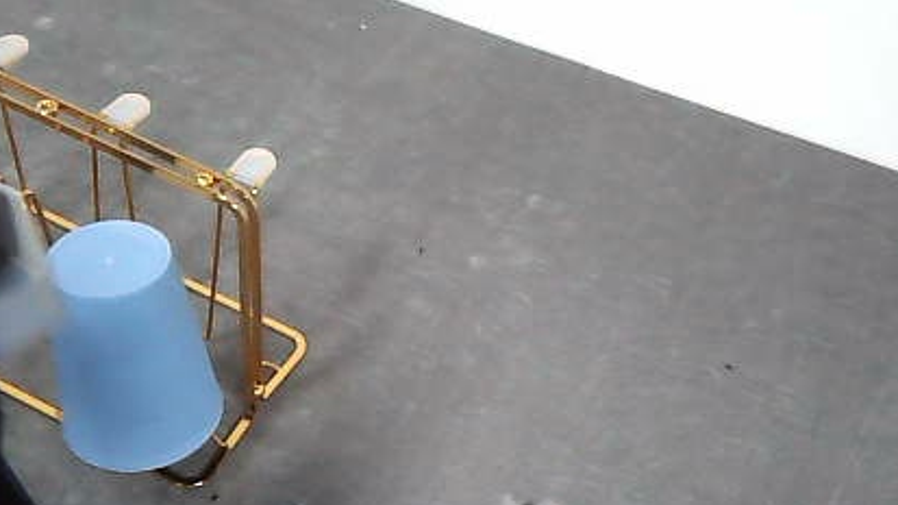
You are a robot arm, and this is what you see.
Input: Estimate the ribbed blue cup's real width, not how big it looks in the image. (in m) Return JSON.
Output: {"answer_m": 0.070}
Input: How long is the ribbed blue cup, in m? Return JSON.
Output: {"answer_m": 0.125}
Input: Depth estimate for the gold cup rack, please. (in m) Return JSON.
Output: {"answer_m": 0.466}
